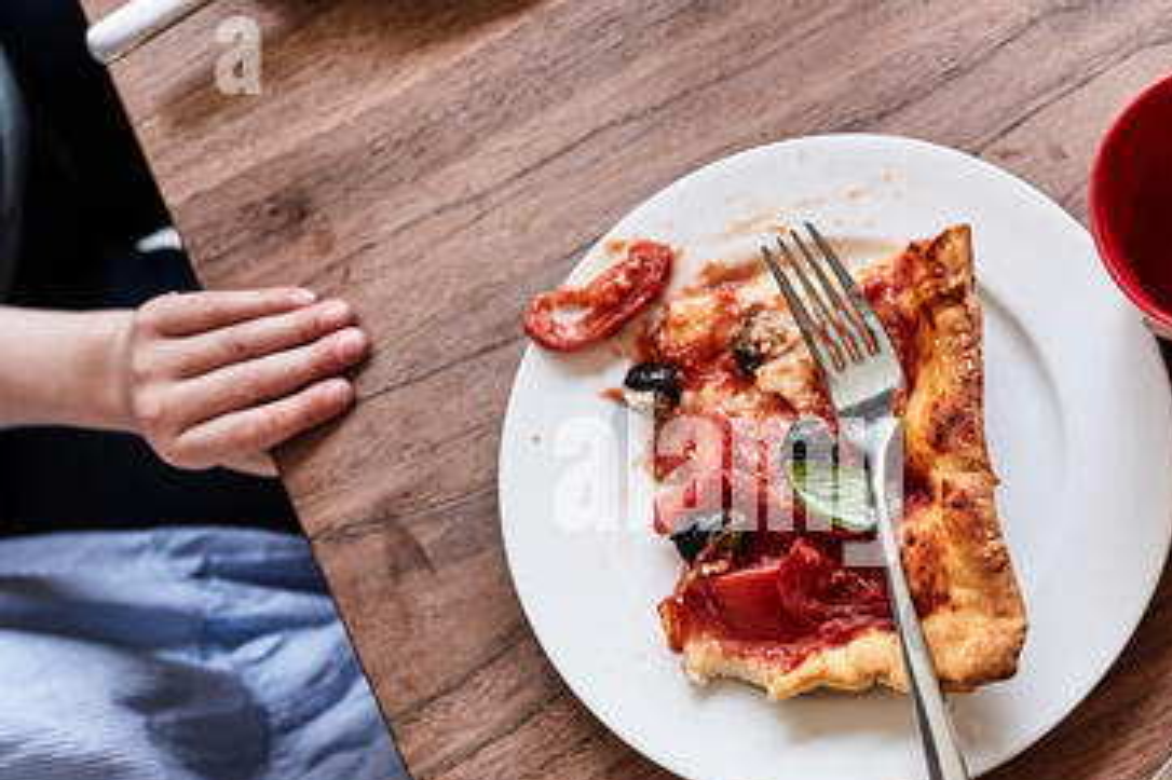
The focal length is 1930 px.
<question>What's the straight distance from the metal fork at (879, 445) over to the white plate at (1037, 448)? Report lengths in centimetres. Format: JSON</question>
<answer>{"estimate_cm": 4.7}</answer>
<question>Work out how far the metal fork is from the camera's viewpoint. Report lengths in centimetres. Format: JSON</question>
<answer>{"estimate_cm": 52.6}</answer>
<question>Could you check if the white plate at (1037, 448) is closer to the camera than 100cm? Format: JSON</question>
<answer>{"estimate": true}</answer>
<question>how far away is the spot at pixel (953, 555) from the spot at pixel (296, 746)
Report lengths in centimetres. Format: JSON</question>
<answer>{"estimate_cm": 26.0}</answer>
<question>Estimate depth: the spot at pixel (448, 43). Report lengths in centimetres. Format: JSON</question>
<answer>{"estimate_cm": 58.2}</answer>
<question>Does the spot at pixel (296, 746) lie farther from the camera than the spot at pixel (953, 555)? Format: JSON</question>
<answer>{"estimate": true}</answer>
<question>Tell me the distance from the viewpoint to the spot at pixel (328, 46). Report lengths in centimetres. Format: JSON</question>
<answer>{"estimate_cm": 58.5}</answer>
